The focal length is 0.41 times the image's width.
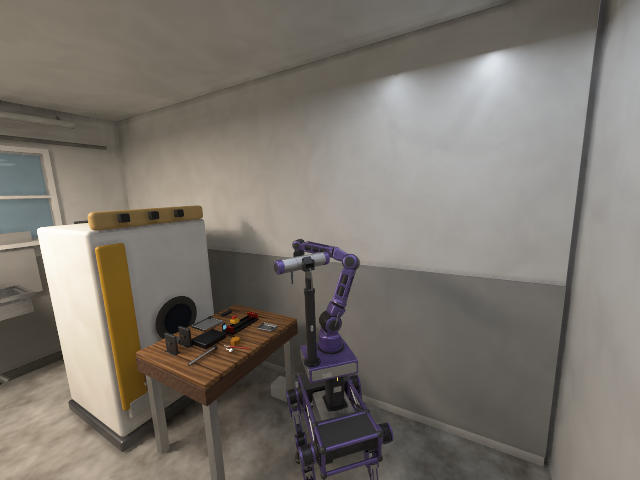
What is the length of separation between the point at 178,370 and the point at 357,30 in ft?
7.667

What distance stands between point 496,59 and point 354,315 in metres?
1.928

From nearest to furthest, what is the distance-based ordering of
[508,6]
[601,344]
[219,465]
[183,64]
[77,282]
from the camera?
1. [601,344]
2. [508,6]
3. [219,465]
4. [77,282]
5. [183,64]

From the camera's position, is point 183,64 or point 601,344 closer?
point 601,344

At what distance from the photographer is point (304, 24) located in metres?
1.637

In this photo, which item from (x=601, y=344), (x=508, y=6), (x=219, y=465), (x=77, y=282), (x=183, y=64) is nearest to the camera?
(x=601, y=344)

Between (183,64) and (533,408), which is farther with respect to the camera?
(183,64)

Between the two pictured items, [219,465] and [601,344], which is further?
[219,465]

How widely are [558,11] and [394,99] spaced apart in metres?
0.875

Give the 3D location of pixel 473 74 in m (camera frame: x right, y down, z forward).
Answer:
(0.906, -0.976, 1.627)

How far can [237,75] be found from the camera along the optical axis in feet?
7.549

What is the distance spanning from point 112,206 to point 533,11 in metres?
4.406

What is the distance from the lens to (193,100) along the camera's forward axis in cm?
279.5

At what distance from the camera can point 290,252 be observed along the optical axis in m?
2.505

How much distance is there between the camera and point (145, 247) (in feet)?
6.710

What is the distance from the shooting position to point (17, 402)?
2.515 meters

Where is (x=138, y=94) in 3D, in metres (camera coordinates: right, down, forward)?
(-1.741, -1.396, 2.646)

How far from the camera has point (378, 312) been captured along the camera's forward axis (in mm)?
2159

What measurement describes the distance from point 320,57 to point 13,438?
3.738 m

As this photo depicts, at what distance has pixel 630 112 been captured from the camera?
1063 millimetres

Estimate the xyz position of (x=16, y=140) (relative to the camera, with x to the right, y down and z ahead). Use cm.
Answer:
(-299.7, -98.3, 272.3)

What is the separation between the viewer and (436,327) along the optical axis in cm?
195.8

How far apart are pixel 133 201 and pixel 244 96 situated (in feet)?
7.457
